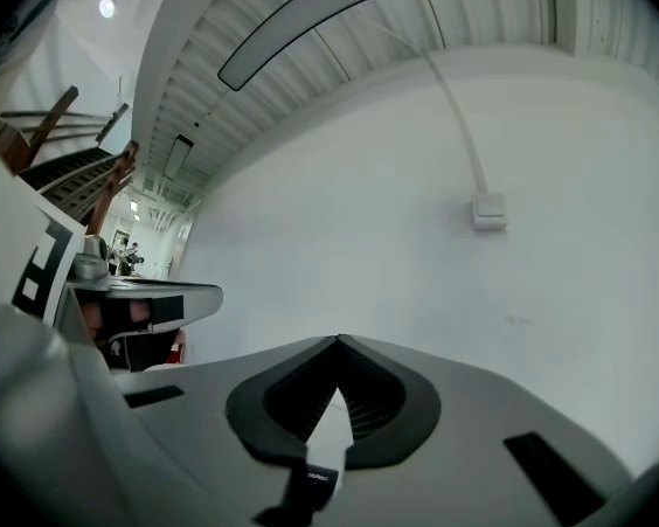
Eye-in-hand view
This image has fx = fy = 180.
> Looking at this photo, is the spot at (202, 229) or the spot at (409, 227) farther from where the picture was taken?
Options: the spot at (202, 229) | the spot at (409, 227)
the spot at (202, 229)
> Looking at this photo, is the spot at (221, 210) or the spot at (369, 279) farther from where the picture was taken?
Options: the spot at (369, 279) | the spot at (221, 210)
the spot at (221, 210)
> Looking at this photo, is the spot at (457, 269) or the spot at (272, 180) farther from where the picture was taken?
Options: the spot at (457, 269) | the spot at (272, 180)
the spot at (272, 180)
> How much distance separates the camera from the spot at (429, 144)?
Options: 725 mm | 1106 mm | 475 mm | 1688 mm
475 mm
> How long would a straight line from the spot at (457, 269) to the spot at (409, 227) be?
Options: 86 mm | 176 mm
176 mm
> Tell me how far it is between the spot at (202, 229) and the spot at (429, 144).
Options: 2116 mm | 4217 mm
2116 mm
